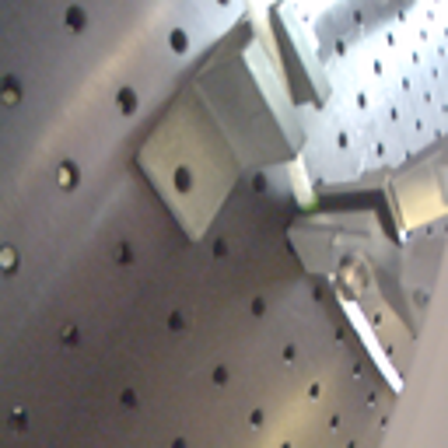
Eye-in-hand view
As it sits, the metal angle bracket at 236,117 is 2.9 cm tall.
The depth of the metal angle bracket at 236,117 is 11.4 cm.
